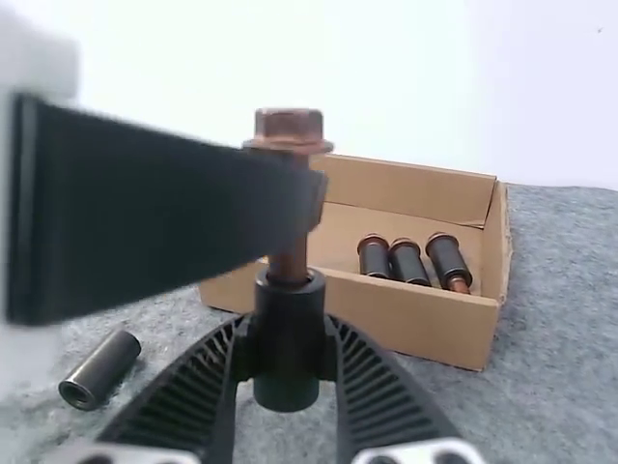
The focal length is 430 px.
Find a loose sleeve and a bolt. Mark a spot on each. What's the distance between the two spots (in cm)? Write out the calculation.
Loose sleeve: at (99, 369), depth ~ 20.1 cm
Bolt: at (288, 256), depth ~ 10.9 cm
Gap across the image ~ 10.9 cm
Depth gap = 20.1 - 10.9 = 9.2 cm
Straight-line distance = sqrt(gap across the image**2 + depth gap**2) = sqrt(10.9**2 + 9.2**2) = 14.3 cm
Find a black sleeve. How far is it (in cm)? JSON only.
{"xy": [288, 338], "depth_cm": 11.2}
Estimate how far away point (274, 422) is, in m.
0.187
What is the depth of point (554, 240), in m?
0.308
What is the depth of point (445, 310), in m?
0.203
